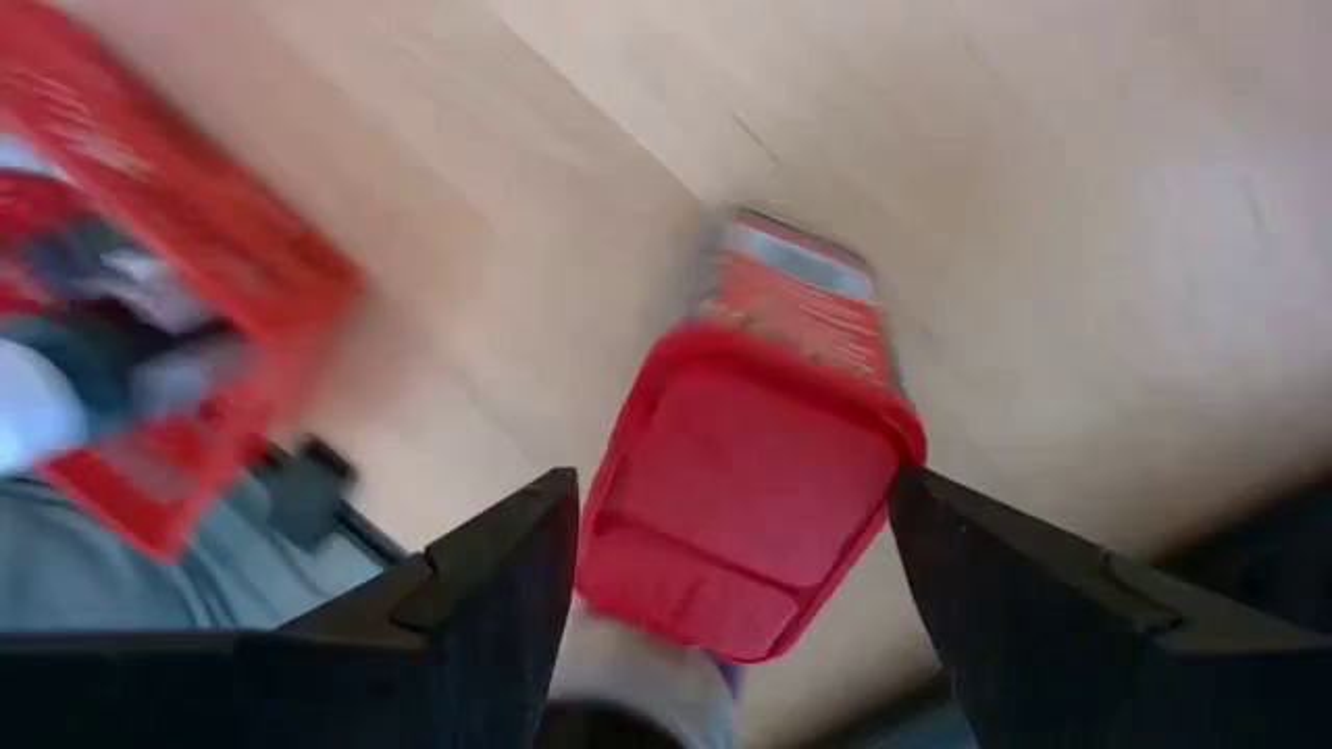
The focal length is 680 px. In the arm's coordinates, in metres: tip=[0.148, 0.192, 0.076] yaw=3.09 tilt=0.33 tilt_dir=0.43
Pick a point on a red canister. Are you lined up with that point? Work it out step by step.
Red canister: pixel (752, 489)
Where the gripper would land: (734, 492)
Error right in the picture: about 0.003 m
Error up in the picture: about 0.002 m
Picture right, in the arm's axes = (cos(yaw), sin(yaw)) = (cos(3.09), sin(3.09)) = (-0.999, 0.052)
Picture up, in the arm's axes = (-sin(yaw), cos(yaw)) = (-0.052, -0.999)
Move = error right * picture right + error up * picture up = 0.003 * (-0.999, 0.052) + 0.002 * (-0.052, -0.999) = (-0.003, -0.002) m
New position = tip + move = (0.148, 0.192) + (-0.003, -0.002) = (0.145, 0.190) m
Length of the move = sqrt((-0.003)^2 + (-0.002)^2) = 0.004 m
Lined up (within 0.02 m)? 0.004 < 0.02, so yes
